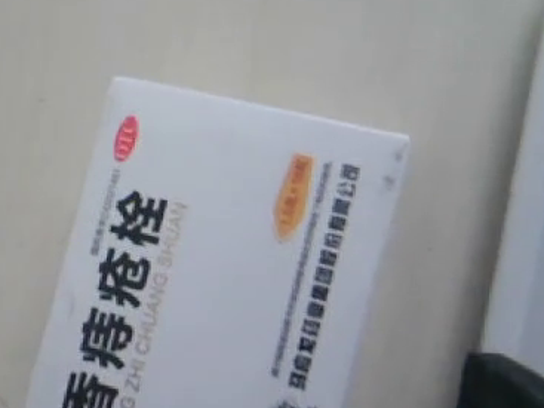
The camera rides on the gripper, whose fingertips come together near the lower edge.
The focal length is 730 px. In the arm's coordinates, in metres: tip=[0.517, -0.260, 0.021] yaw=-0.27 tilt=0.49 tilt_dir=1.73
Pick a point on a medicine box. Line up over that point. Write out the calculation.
Medicine box: pixel (202, 374)
Going straight down, the gripper lands at: (190, 390)
Error right in the picture ≈ 0.002 m
Error up in the picture ≈ 0.004 m
Picture right, in the arm's axes = (cos(yaw), sin(yaw)) = (cos(-0.27), sin(-0.27)) = (0.964, -0.267)
Picture up, in the arm's axes = (-sin(yaw), cos(yaw)) = (0.267, 0.964)
Move = error right × picture right + error up × picture up = 0.002 × (0.964, -0.267) + 0.004 × (0.267, 0.964) = (0.003, 0.003) m
Goal = tip + move = (0.517, -0.260) + (0.003, 0.003) = (0.520, -0.257) m
Length of the move = √(0.003² + 0.003²) = 0.004 m
Lined up before moving (within 0.02 m)? 0.004 < 0.02, so yes
